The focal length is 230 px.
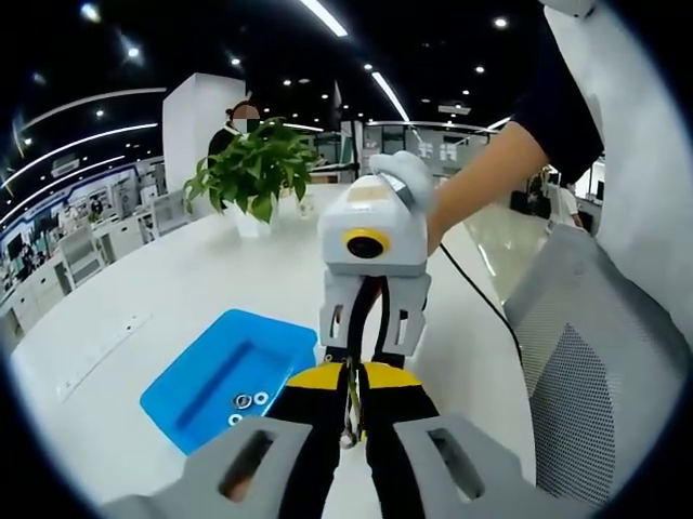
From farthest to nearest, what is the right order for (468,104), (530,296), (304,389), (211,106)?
1. (468,104)
2. (211,106)
3. (530,296)
4. (304,389)

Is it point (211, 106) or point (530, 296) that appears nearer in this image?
point (530, 296)

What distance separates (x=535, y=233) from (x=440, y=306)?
4.517 metres

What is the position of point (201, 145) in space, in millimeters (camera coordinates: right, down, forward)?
(-2036, -1565, 2341)

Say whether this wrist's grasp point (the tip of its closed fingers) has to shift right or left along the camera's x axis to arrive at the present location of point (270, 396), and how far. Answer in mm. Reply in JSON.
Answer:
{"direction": "left", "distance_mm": 86}

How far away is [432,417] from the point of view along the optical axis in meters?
0.055

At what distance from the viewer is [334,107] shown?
1656 millimetres

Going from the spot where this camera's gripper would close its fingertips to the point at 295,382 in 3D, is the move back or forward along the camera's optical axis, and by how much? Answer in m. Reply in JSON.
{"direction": "back", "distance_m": 0.032}

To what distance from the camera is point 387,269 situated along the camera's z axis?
0.531 ft

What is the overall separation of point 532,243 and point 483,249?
1.148m

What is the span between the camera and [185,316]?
0.303 meters

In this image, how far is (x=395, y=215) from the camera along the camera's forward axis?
0.423ft

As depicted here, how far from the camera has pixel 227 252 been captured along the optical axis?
546 millimetres

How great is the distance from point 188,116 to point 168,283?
319.0cm

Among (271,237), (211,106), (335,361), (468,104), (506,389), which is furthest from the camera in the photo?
(468,104)

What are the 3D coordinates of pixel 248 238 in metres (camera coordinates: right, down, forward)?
(-0.307, -0.065, 0.635)

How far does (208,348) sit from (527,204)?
5996mm

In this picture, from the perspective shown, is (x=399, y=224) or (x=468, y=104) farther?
(x=468, y=104)

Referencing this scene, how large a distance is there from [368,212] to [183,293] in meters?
0.429

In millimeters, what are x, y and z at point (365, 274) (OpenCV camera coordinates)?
(11, 11, 173)

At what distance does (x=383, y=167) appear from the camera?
0.486 ft

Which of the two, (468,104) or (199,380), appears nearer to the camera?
(199,380)

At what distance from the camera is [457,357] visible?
23.1 cm

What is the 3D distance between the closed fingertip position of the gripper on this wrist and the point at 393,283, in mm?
74

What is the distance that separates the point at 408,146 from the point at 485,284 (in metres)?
5.740

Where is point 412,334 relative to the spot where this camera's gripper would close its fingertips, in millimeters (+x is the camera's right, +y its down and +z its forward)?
(39, -6, 34)

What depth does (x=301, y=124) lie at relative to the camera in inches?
186.53
